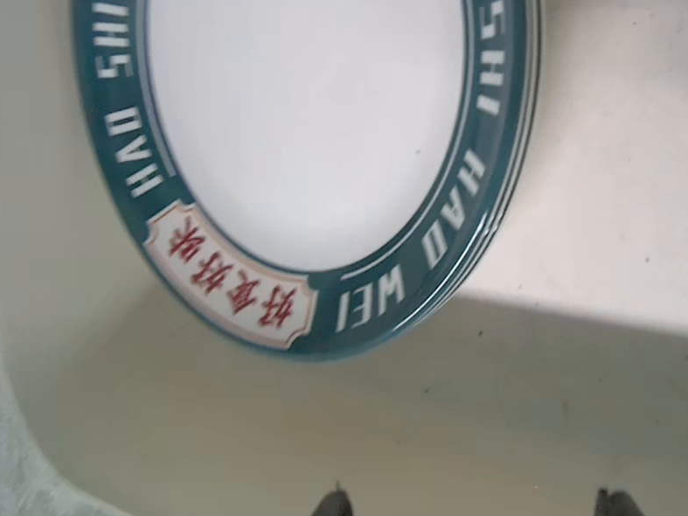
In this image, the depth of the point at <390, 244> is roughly 7 in.
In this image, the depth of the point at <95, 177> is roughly 11 in.
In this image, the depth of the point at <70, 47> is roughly 10 in.
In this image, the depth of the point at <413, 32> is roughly 6 in.
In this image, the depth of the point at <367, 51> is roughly 7 in.
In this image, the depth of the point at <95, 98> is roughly 10 in.
